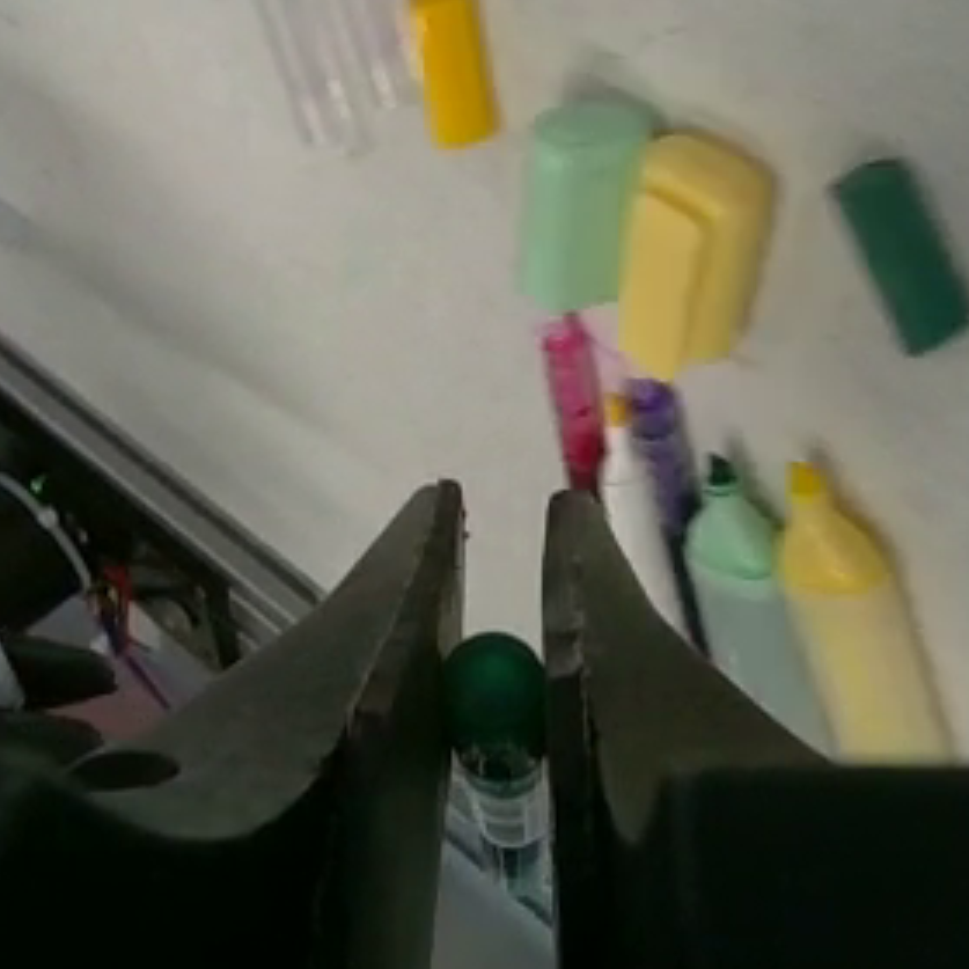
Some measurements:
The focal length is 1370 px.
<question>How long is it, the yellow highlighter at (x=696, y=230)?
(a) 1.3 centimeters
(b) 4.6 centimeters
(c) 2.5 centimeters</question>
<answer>b</answer>
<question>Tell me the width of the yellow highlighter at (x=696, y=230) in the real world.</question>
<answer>2.3 centimeters</answer>
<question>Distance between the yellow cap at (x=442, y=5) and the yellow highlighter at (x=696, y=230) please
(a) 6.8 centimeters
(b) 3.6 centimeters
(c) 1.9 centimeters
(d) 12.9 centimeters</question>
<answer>a</answer>
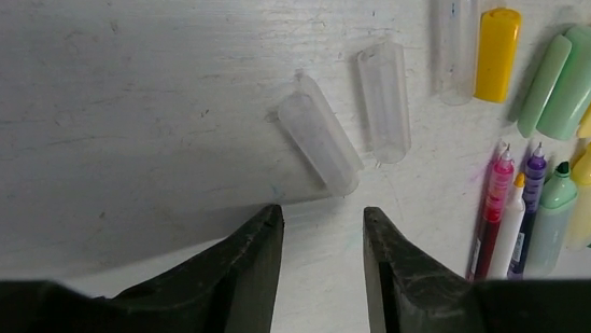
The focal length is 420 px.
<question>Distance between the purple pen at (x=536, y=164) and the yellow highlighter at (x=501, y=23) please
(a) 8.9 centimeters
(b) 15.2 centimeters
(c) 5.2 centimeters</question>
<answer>a</answer>
